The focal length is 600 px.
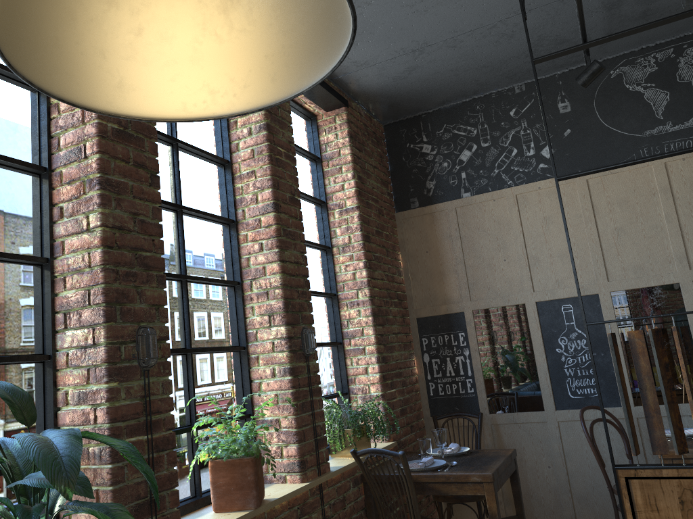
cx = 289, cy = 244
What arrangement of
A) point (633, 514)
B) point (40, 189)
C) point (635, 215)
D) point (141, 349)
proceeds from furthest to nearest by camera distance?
point (635, 215) → point (633, 514) → point (40, 189) → point (141, 349)

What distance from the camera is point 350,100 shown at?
453 centimetres

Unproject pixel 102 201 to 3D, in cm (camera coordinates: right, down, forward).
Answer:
(-65, -15, 207)

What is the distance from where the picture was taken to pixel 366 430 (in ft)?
11.8

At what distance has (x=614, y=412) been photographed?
4003 mm

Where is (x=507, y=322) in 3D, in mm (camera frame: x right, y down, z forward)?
(1615, 577, 4413)

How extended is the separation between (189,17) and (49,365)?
4.61 feet

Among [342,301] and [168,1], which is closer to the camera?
[168,1]

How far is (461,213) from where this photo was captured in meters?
4.68

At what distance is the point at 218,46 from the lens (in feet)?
3.79

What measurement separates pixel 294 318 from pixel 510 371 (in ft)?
6.88

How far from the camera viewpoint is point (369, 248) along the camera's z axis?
426 centimetres

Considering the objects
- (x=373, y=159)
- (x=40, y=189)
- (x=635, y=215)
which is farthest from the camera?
(x=373, y=159)

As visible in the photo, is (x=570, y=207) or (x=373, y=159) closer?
(x=570, y=207)

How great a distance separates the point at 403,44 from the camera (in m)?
3.84

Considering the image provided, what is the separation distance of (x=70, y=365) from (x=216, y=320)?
41.0 inches

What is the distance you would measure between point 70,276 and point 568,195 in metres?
3.60

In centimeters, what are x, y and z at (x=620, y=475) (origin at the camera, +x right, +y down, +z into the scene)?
(137, 95, 246)

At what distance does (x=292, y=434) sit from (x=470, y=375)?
2.06 meters

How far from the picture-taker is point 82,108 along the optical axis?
1055 mm

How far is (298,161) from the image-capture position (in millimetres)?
4183

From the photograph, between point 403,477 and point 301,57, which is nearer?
point 301,57

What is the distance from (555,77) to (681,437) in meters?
2.95
